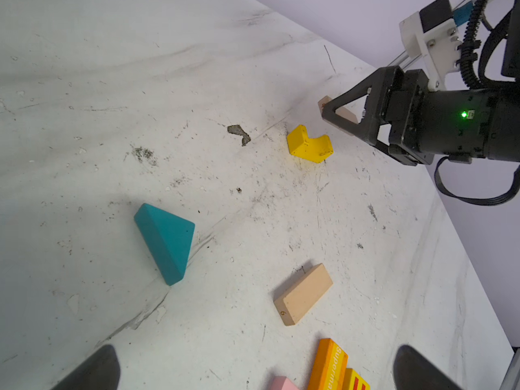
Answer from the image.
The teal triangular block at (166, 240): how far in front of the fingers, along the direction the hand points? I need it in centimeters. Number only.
10.6
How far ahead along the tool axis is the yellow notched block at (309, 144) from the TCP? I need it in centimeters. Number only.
31.0
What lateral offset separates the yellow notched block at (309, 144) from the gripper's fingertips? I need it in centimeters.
right: 7.3
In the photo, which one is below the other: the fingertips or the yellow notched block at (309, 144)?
the fingertips
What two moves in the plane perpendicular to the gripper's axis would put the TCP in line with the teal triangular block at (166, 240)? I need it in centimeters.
left: 6.4 / down: 2.2
